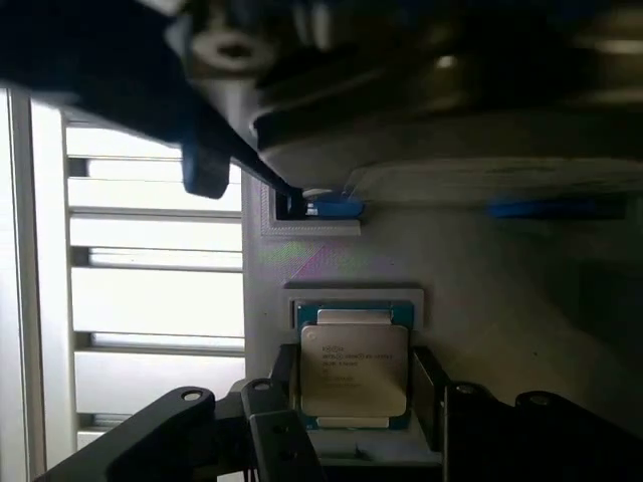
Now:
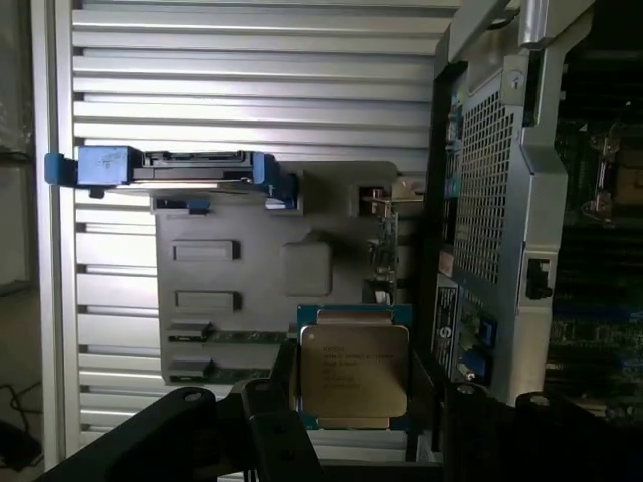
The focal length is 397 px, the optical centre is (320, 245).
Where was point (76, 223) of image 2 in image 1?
[71, 247]
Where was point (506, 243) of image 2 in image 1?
out of view
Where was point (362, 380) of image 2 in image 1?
moved
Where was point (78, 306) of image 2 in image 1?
[78, 414]
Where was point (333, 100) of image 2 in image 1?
out of view
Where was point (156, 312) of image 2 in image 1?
hidden
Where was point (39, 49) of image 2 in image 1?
out of view
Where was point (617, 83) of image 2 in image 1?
out of view
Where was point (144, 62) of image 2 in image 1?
out of view
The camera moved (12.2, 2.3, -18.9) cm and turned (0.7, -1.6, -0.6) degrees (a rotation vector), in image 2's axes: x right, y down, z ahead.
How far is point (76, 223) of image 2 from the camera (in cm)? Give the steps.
In image 1: (71, 247)
Lens distortion: small
Corrected for the turn = (71, 247) rotated by (-0.7, 1.6, 0.6) degrees = (86, 249)
Disparity in y = 249 - 223 = 26 px
Pixels from centre = 249 - 245 = 4 px
Depth = (focal length * move down - pixels from centre * move ahead) / disparity = (397 * 2.3 - 4 * (-18.9)) / 26 = (913.1 - (-75.6)) / 26 = 988.7 / 26 = 38.0 cm
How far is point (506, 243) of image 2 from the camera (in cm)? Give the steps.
In image 1: out of view, so can't triangulate
Depth by eye ~ 20.5 cm
